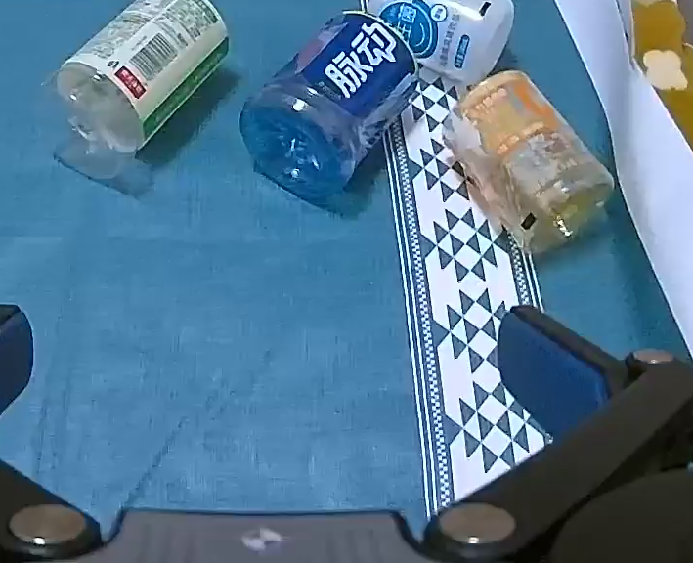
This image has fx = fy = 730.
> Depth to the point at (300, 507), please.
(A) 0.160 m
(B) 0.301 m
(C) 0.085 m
(B) 0.301 m
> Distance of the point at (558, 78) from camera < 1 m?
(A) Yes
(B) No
(A) Yes
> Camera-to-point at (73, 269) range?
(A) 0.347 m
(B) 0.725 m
(A) 0.347 m
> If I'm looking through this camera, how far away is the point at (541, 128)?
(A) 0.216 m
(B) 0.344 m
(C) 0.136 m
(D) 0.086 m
(B) 0.344 m
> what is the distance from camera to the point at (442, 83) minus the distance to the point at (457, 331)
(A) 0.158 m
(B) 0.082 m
(B) 0.082 m
